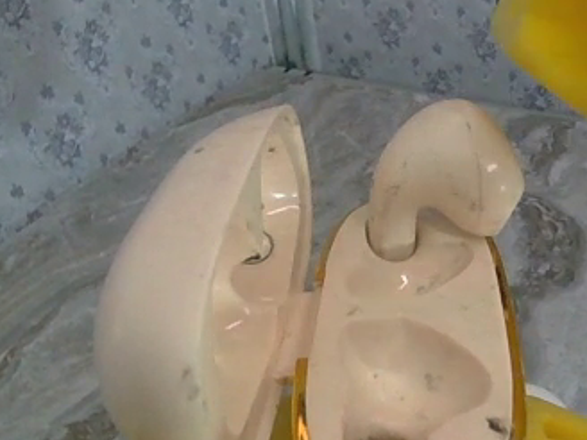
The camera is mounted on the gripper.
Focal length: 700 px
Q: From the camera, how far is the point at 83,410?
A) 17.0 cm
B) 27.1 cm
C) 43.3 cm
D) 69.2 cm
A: C
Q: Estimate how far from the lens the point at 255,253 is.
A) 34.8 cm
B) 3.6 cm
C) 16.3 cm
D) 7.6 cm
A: D
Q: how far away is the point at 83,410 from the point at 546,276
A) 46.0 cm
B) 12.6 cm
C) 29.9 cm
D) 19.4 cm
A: C
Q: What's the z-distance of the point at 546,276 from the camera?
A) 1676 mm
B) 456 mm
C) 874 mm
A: B
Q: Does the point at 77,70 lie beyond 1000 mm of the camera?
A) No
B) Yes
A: A
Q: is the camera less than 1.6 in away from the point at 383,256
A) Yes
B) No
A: B
